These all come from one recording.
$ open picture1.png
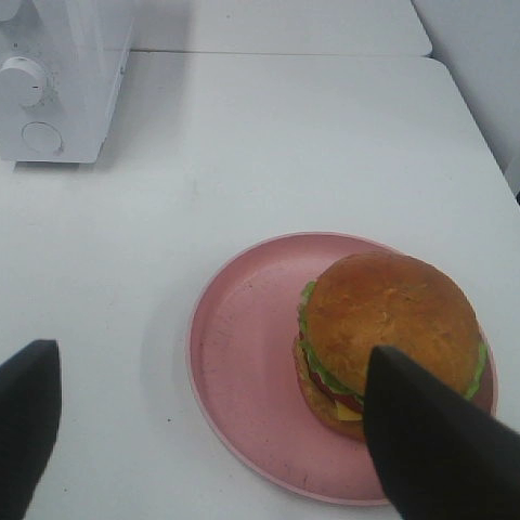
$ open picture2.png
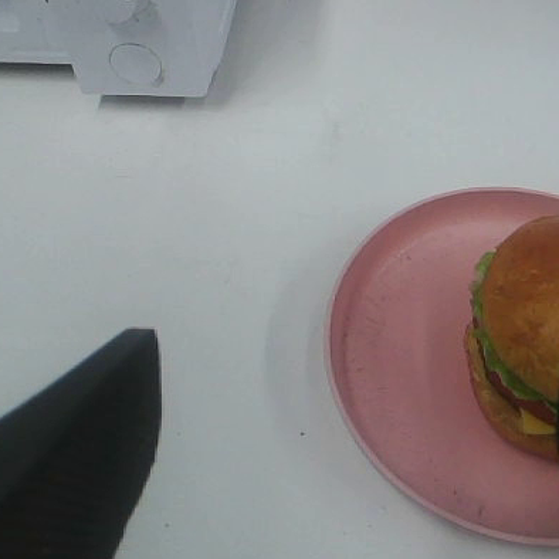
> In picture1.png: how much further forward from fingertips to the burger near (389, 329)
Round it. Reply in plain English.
The axial distance from the jaws to the burger near (389, 329) is 6 in.
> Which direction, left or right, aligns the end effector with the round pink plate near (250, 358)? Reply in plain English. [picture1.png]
Horizontally, the round pink plate near (250, 358) is offset from the gripper to the right.
